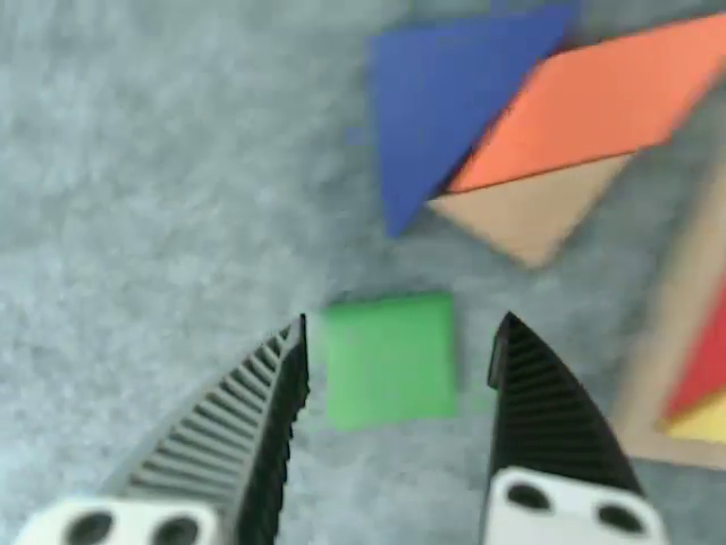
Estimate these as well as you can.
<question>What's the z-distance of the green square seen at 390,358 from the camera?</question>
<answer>13.9 centimeters</answer>
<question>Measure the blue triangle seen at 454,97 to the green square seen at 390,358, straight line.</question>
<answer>6.8 centimeters</answer>
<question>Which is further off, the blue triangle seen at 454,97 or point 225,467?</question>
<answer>the blue triangle seen at 454,97</answer>
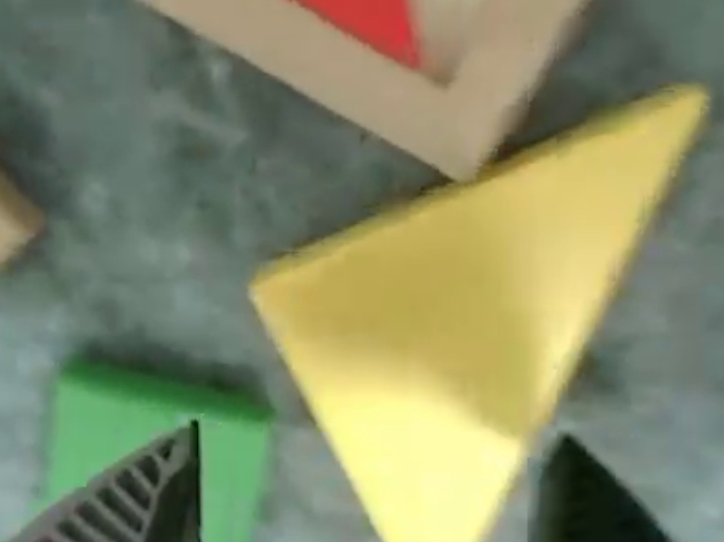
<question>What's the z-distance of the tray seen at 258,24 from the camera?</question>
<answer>11.1 centimeters</answer>
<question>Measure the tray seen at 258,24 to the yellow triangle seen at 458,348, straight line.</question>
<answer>5.6 centimeters</answer>
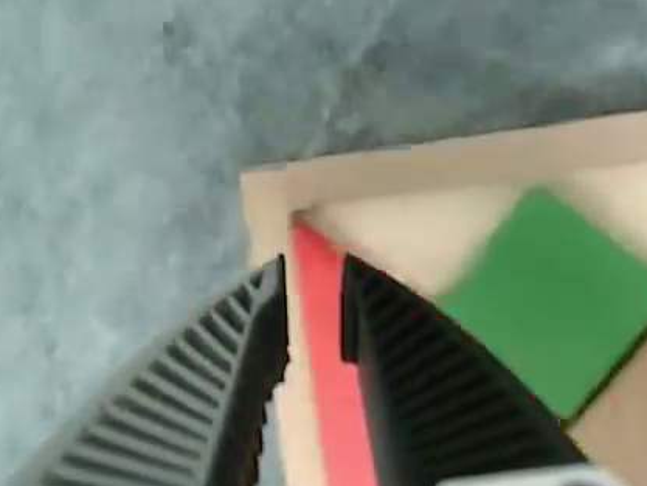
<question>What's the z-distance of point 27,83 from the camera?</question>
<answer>17.2 centimeters</answer>
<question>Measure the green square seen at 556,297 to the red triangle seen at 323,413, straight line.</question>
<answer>5.7 centimeters</answer>
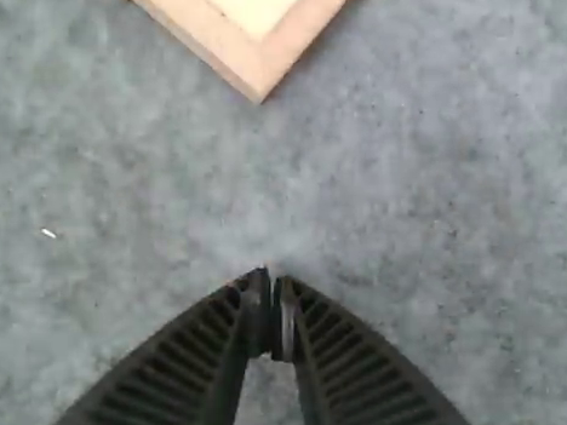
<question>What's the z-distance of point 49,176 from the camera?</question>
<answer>13.4 centimeters</answer>
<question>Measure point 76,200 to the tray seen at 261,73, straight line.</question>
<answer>5.6 centimeters</answer>
